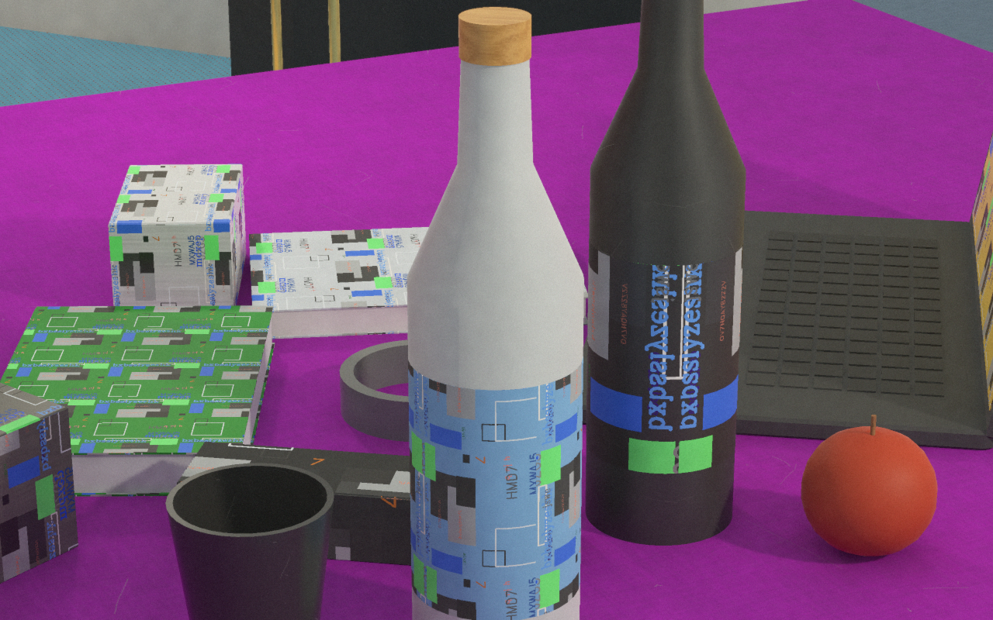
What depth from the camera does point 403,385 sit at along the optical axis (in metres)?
1.363

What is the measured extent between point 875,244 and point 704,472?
0.430 metres

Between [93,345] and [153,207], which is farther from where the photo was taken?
[153,207]

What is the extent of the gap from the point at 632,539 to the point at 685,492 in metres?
0.037

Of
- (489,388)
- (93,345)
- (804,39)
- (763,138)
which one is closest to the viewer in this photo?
(489,388)

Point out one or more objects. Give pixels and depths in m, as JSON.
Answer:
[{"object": "bottle", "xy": [495, 362], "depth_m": 0.975}, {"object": "book", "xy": [146, 386], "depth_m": 1.299}]

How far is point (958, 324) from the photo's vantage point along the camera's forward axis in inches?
55.86

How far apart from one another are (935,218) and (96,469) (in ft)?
2.222

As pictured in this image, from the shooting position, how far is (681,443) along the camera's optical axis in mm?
1154

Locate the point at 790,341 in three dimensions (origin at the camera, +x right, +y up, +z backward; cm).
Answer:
(17.5, -1.9, -139.1)

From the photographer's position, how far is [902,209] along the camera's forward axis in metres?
1.654

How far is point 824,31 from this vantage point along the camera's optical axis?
6.936 ft

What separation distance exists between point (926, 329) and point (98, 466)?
50.8 cm

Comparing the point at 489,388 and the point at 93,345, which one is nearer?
the point at 489,388

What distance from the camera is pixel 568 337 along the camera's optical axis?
3.241ft

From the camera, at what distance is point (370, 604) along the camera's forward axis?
111.7 centimetres

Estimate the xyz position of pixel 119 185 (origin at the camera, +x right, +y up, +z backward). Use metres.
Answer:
(-0.275, 0.091, -1.706)

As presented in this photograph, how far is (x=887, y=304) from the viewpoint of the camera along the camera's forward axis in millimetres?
1448
